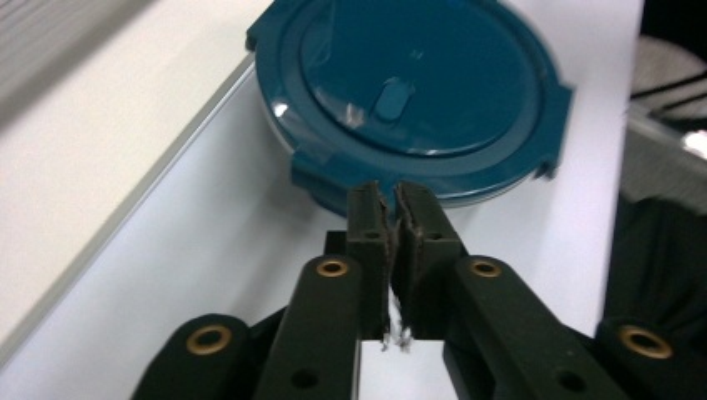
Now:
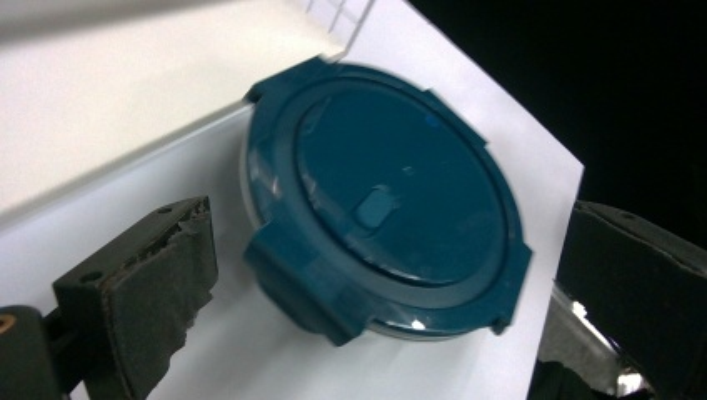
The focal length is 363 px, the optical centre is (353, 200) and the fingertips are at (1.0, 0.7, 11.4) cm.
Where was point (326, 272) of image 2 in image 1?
[363, 172]
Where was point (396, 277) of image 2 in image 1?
[428, 156]
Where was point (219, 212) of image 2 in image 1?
[269, 160]
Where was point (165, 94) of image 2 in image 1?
[188, 72]
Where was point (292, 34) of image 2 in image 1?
out of view
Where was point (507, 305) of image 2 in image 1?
[552, 146]
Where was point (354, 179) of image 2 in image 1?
[365, 82]
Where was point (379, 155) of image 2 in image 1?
[383, 51]
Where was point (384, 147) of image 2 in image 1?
[386, 42]
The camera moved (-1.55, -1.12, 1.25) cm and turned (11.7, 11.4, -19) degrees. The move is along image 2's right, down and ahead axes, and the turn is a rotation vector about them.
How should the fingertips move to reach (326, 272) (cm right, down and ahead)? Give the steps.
Same point in image 1: (363, 172)
Lens distortion: small
With the camera's turn undone = (363, 172) rotated by (-11.7, -11.4, 19) degrees = (287, 238)
Shift in x = 287 − 326 = -39 px
Pixels from centre = 287 − 353 = -66 px
Depth = (focal length × move right − pixels from centre × move ahead) / shift = (363 × (-1.55) − (-66) × 1.25) / (-39) = (-562.65 − (-82.5)) / (-39) = -480.15 / (-39) = 12.3 cm
Right of the camera = (x − centre x) × depth / focal length = (326 − 353) × 12.3 / 363 = -0.9 cm
Down from the camera = (y − centre y) × depth / focal length = (272 − 200) × 12.3 / 363 = 2.4 cm
Offset = (right, down, depth) − fingertips = (-0.9, 2.4, 12.3) − (1.0, 0.7, 11.4) = (-1.9, 1.7, 0.9) cm
If I closed now, would that point be between the fingertips? no
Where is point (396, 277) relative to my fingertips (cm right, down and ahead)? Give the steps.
Same point in image 1: (428, 156)
Lens distortion: small
With the camera's turn undone = (428, 156) rotated by (-11.7, -11.4, 19) degrees = (354, 244)
Shift in x = 354 − 396 = -42 px
Pixels from centre = 354 − 353 = 1 px
Depth = (focal length × move right − pixels from centre × move ahead) / shift = (363 × (-1.55) − 1 × 1.25) / (-42) = (-562.65 − 1.25) / (-42) = -563.9 / (-42) = 13.4 cm
Right of the camera = (x − centre x) × depth / focal length = (396 − 353) × 13.4 / 363 = 1.6 cm
Down from the camera = (y − centre y) × depth / focal length = (277 − 200) × 13.4 / 363 = 2.8 cm
Offset = (right, down, depth) − fingertips = (1.6, 2.8, 13.4) − (1.0, 0.7, 11.4) = (0.6, 2.1, 2.0) cm
If I closed now, would that point be between the fingertips? no
